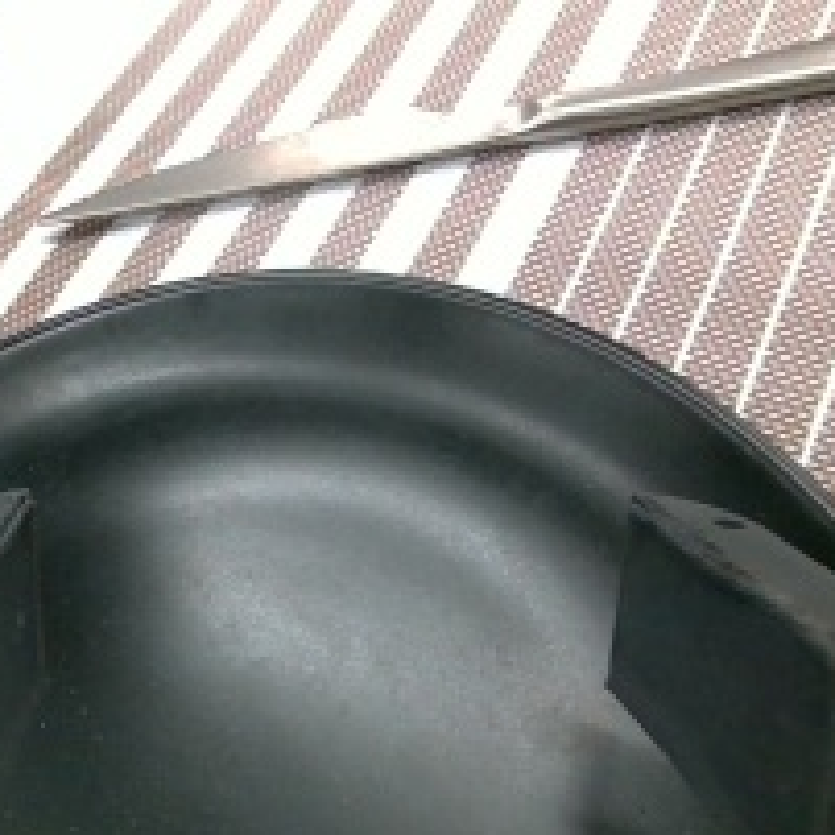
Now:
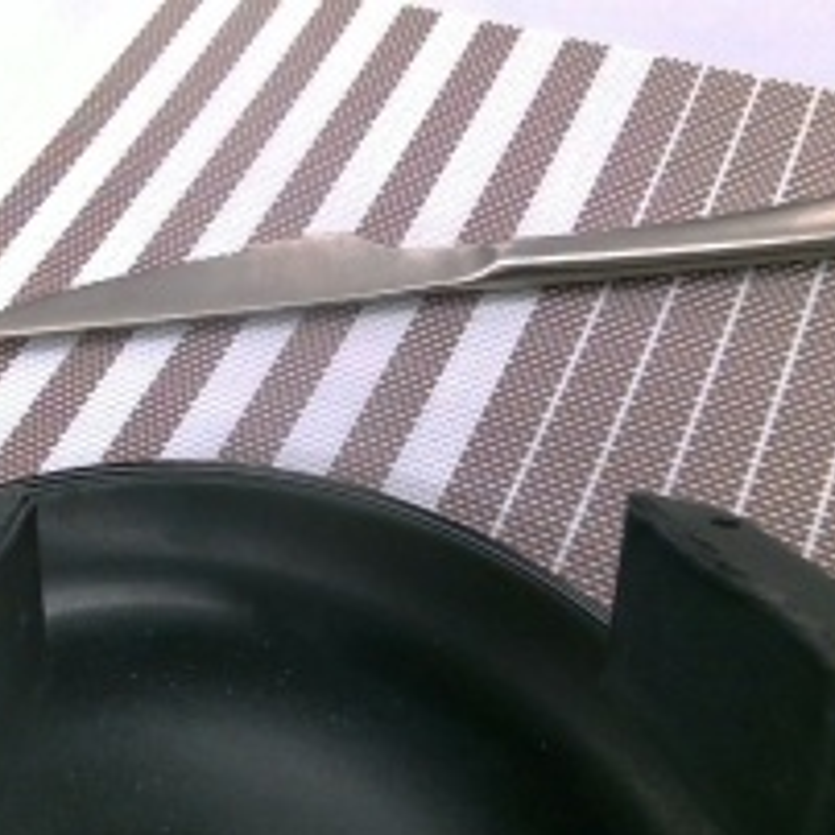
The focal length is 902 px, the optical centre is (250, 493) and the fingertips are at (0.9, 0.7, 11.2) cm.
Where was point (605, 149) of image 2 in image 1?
[651, 6]
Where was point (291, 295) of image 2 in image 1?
[351, 162]
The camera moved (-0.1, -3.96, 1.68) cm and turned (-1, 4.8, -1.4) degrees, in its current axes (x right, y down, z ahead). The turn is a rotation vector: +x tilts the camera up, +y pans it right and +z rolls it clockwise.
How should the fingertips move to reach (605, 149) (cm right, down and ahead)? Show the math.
In image 1: (651, 6)
Lens distortion: small
With the camera's turn undone = (651, 6) rotated by (1, -4.8, 1.4) degrees = (578, 11)
Shift in y = 11 − 149 = -138 px
Pixels from centre = 11 − 493 = -482 px
Depth = (focal length × move down − pixels from centre × move ahead) / shift = (902 × (-3.96) − (-482) × 1.68) / (-138) = (-3571.92 − (-809.76)) / (-138) = -2762.16 / (-138) = 20.0 cm
Right of the camera = (x − centre x) × depth / focal length = (605 − 250) × 20.0 / 902 = 7.9 cm
Down from the camera = (y − centre y) × depth / focal length = (149 − 493) × 20.0 / 902 = -7.6 cm
Offset = (right, down, depth) − fingertips = (7.9, -7.6, 20.0) − (0.9, 0.7, 11.2) = (7.0, -8.3, 8.8) cm
Is that point where the fingertips would close? no
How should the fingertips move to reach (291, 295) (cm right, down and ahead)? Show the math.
In image 1: (351, 162)
Lens distortion: small
With the camera's turn undone = (351, 162) rotated by (1, -4.8, 1.4) degrees = (284, 148)
Shift in y = 148 − 295 = -147 px
Pixels from centre = 148 − 493 = -345 px
Depth = (focal length × move down − pixels from centre × move ahead) / shift = (902 × (-3.96) − (-345) × 1.68) / (-147) = (-3571.92 − (-579.6)) / (-147) = -2992.32 / (-147) = 20.4 cm
Right of the camera = (x − centre x) × depth / focal length = (291 − 250) × 20.4 / 902 = 0.9 cm
Down from the camera = (y − centre y) × depth / focal length = (295 − 493) × 20.4 / 902 = -4.5 cm
Offset = (right, down, depth) − fingertips = (0.9, -4.5, 20.4) − (0.9, 0.7, 11.2) = (0.0, -5.2, 9.2) cm
Is that point where the fingertips would close? no
